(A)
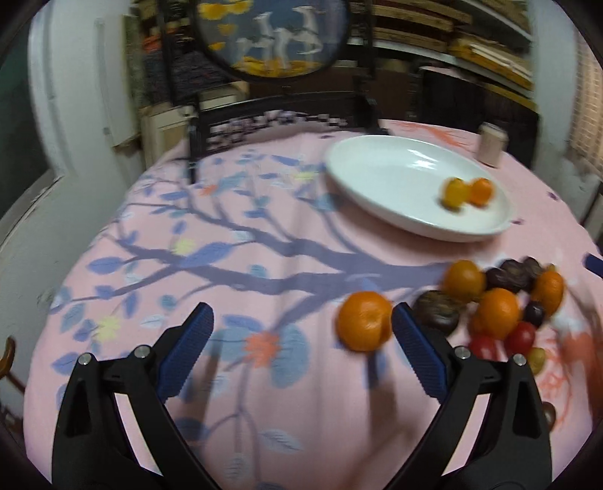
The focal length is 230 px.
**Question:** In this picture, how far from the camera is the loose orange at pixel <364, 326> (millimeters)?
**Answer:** 127 mm.

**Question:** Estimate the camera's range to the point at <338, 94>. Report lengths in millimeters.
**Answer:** 397 mm.

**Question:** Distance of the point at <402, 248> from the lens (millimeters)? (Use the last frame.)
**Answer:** 202 mm.

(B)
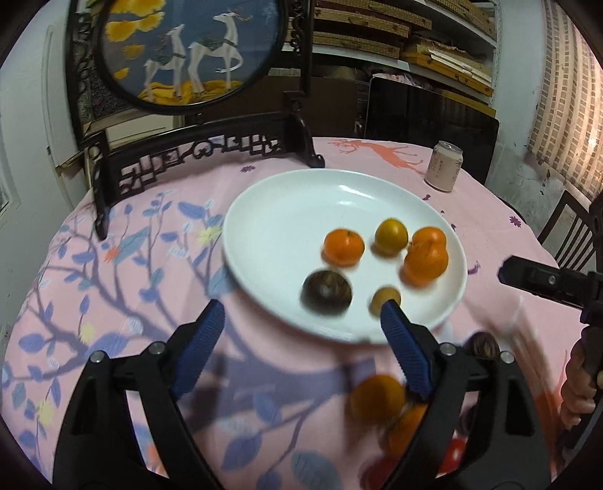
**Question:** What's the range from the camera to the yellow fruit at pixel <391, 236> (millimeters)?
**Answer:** 222 mm.

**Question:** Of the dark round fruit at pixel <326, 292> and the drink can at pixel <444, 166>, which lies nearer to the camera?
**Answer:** The dark round fruit.

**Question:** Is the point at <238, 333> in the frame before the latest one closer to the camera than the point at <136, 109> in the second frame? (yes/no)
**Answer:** Yes.

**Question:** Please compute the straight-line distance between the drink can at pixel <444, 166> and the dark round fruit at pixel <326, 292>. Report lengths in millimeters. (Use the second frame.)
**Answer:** 363 mm.

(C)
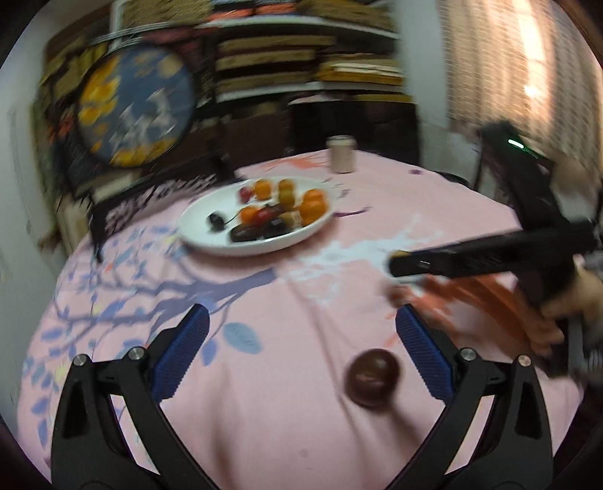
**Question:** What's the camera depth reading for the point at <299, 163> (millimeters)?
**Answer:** 668 mm.

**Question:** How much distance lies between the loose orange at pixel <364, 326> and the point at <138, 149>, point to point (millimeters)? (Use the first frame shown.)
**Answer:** 1528 mm.

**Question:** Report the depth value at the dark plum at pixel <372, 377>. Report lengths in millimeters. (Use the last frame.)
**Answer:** 120 mm.

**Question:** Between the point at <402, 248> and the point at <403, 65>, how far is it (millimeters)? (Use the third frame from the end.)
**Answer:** 1243 mm.

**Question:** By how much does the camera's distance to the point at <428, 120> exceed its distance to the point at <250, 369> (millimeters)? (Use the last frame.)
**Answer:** 1193 mm.

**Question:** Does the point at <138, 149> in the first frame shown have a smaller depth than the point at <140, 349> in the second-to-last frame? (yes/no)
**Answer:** No.

